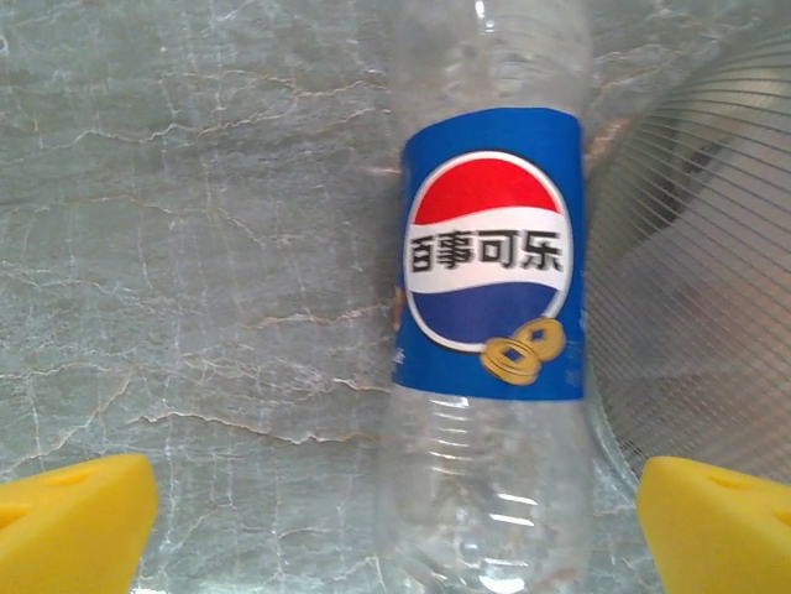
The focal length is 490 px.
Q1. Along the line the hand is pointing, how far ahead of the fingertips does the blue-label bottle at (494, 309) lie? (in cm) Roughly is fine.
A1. 4 centimetres

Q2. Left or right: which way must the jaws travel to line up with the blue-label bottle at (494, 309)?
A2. right

